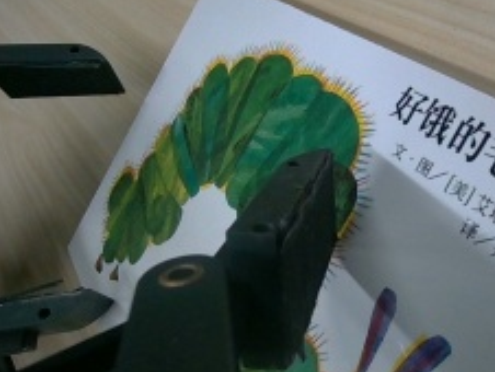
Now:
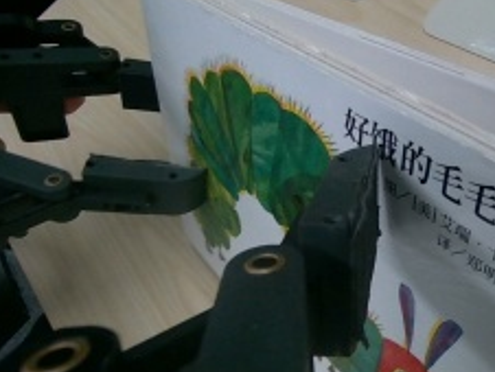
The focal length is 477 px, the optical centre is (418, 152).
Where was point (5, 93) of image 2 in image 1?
moved
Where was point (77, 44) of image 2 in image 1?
moved
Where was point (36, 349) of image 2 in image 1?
on the gripper
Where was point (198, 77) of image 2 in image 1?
moved
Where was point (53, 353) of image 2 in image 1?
on the gripper
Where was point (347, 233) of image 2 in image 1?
on the gripper
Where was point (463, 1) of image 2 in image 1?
out of view
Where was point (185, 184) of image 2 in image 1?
moved
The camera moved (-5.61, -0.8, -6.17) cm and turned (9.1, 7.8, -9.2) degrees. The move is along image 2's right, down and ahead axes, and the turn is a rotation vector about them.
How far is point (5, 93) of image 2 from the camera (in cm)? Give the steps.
Match in image 1: it moved, so can't triangulate
Depth by eye ≈ 18.8 cm
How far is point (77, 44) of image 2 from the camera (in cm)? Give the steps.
Match in image 1: it moved, so can't triangulate
Depth by eye ≈ 21.2 cm
